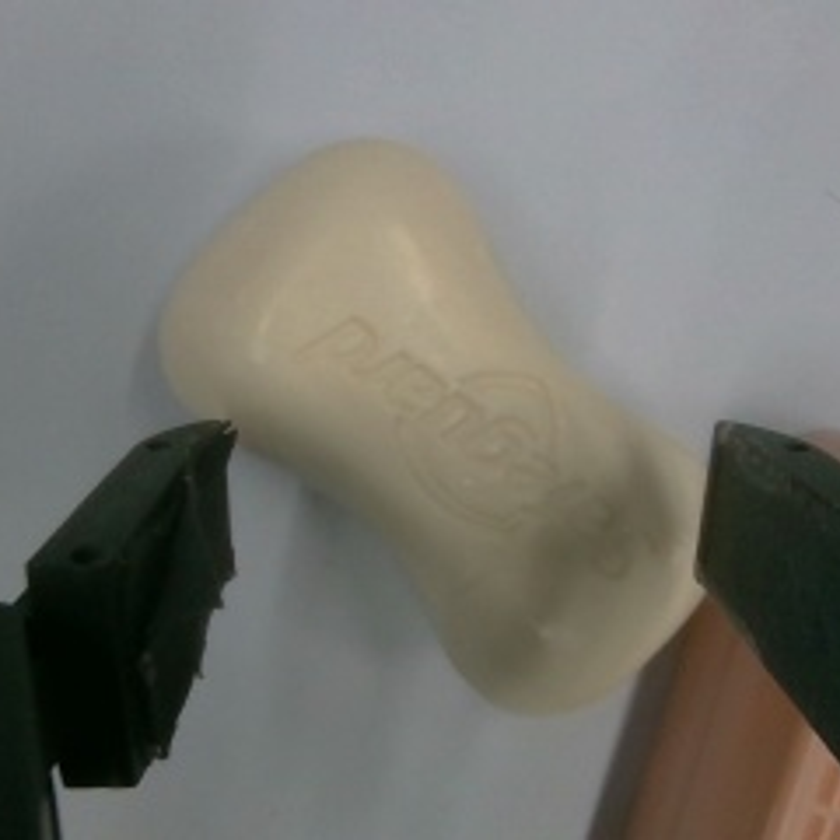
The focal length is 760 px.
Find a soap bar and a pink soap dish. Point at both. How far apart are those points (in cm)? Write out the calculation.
Soap bar: at (449, 435), depth ≈ 11.9 cm
Pink soap dish: at (757, 740), depth ≈ 12.4 cm
Gap across the image ≈ 7.1 cm
Depth gap = 12.4 − 11.9 = 0.5 cm
Total distance = √(gap across the image² + depth gap²) = √(7.1² + 0.5²) = 7.1 cm
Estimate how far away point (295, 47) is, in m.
0.125
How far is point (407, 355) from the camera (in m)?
0.118
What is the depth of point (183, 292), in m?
0.125
